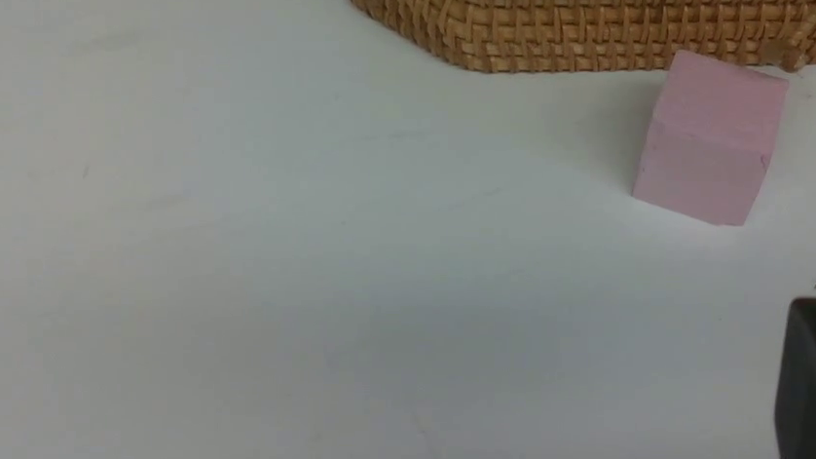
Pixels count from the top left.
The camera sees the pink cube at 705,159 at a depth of 0.25 meters.
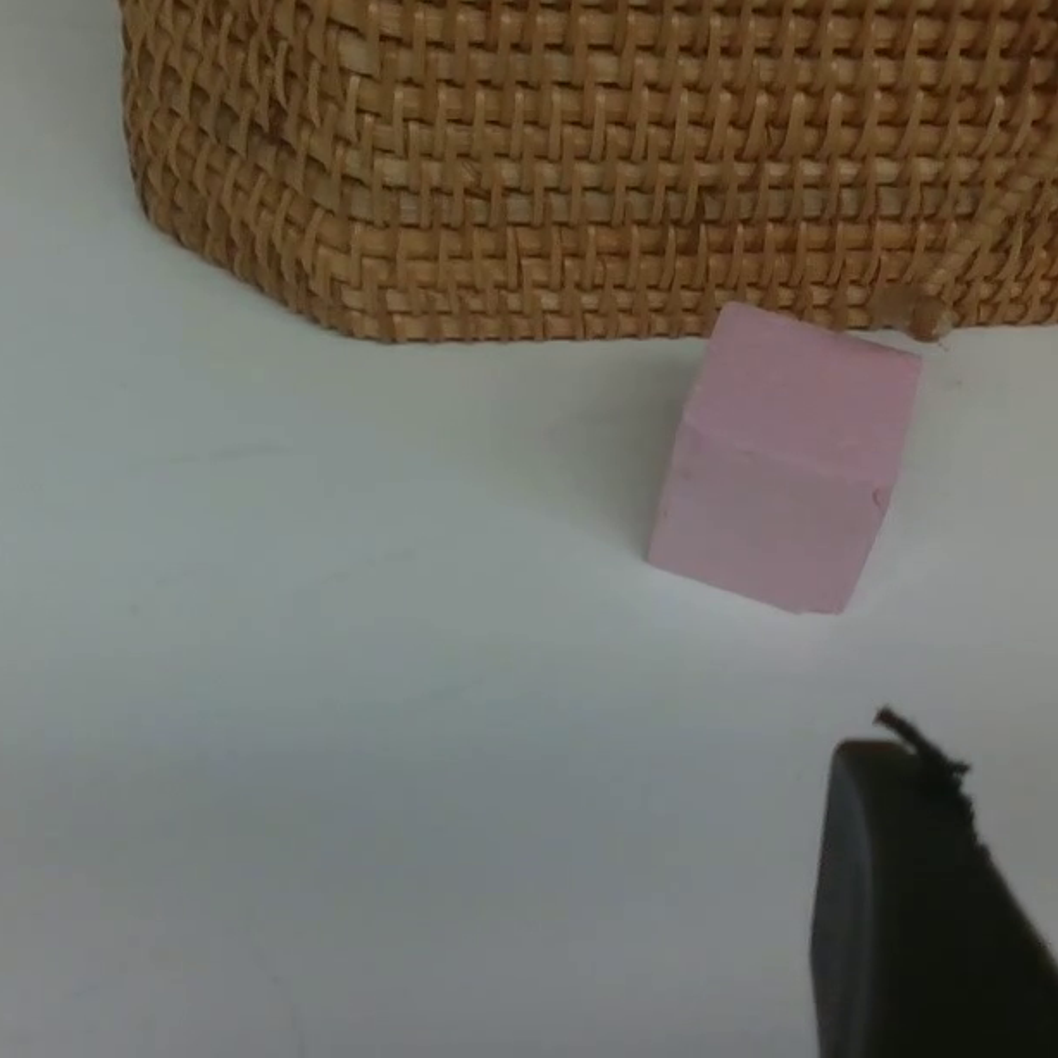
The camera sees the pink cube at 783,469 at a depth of 0.24 meters.
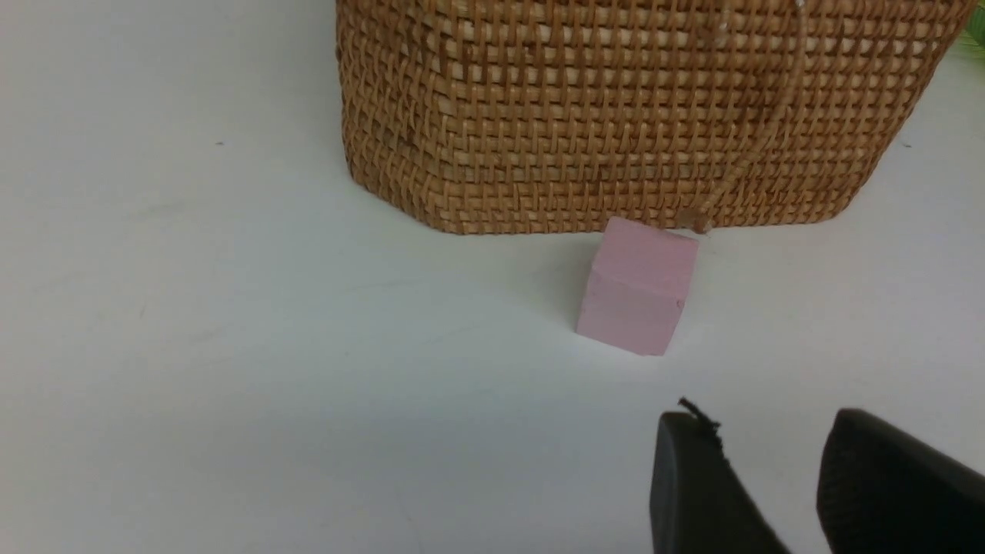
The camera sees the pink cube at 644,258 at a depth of 0.25 meters.
